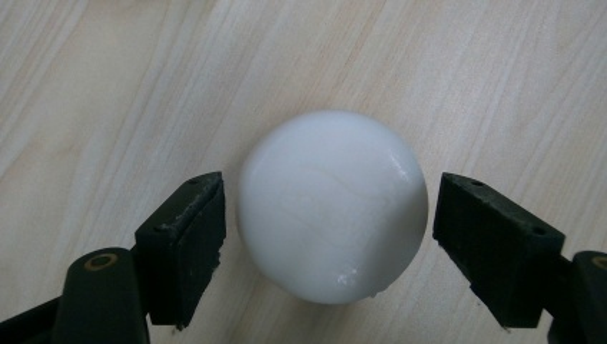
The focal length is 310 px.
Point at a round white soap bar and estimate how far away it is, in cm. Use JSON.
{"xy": [334, 195], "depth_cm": 8.2}
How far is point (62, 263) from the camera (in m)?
0.130
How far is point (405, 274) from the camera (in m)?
0.135
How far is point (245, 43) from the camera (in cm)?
13.4
